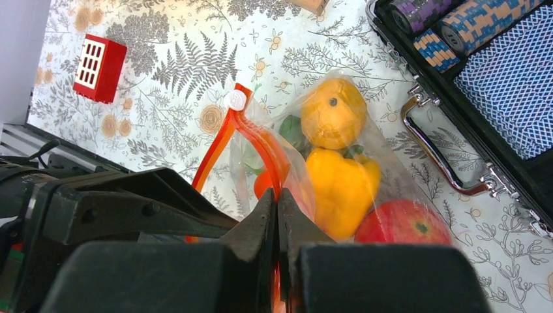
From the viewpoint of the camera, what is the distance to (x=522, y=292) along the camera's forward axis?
0.244m

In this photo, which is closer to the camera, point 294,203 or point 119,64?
point 294,203

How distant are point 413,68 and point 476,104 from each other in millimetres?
63

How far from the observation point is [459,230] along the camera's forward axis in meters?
0.264

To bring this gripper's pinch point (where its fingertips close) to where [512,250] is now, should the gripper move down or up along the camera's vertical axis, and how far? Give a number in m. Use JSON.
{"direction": "down", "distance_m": 0.063}

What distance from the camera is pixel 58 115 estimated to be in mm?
542

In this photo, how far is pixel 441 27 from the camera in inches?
9.68

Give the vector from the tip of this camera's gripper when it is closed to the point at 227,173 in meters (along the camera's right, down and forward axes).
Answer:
(-0.068, 0.000, 0.224)

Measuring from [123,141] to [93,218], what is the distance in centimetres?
37.8

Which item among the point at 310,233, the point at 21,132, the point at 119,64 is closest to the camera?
the point at 310,233

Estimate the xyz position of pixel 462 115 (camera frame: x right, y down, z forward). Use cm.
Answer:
(15.3, -3.7, 23.5)

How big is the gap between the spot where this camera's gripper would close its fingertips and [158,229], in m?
0.072

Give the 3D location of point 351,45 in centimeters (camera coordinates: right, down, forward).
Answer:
(8.0, -12.6, 31.2)

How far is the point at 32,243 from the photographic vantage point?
0.117 meters

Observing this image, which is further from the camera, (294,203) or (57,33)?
(57,33)

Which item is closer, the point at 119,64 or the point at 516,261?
the point at 516,261

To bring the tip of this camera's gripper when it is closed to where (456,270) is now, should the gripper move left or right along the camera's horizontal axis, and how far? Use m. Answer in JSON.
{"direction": "right", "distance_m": 0.021}

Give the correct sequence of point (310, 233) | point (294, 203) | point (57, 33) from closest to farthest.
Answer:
point (310, 233) < point (294, 203) < point (57, 33)

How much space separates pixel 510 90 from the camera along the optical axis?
23.0 centimetres

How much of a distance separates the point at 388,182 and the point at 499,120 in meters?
0.107

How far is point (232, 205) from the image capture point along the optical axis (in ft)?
1.212

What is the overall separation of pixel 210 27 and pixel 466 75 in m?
0.320

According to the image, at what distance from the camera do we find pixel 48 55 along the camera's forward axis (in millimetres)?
561

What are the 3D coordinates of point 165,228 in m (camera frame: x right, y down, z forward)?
(-0.066, 0.040, 0.163)

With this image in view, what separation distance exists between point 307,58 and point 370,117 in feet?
0.339

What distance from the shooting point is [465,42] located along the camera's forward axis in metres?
0.231

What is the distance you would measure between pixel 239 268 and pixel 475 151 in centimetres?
26.7
